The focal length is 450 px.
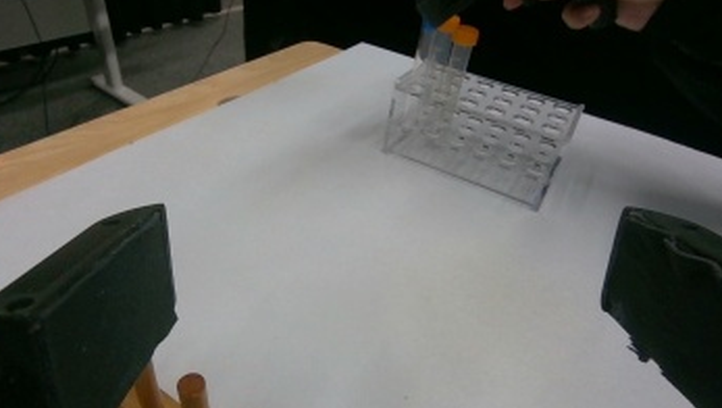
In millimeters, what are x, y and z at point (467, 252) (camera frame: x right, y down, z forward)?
(80, 37, 347)

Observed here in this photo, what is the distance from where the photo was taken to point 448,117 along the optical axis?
0.400 metres

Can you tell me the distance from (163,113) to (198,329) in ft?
1.043

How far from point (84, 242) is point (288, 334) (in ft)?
0.693

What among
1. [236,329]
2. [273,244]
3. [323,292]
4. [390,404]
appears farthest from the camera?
[273,244]

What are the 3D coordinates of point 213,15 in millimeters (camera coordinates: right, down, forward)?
(-861, -1095, 2597)

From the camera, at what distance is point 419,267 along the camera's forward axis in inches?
12.90

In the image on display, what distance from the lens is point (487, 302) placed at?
30.9 cm

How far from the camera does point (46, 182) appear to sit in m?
0.352

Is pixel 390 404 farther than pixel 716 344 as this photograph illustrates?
Yes

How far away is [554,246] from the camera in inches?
14.33

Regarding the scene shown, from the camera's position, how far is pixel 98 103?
1699 mm

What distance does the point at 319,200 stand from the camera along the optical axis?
14.76 inches

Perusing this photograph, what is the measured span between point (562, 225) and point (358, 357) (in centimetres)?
22.3

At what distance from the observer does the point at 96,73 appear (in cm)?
187.6

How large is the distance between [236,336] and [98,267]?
214 mm

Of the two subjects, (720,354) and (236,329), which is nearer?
(720,354)

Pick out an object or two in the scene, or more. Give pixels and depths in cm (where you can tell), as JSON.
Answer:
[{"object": "orange-capped tube", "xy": [465, 38], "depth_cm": 39.0}, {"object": "clear rack", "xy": [481, 134]}]
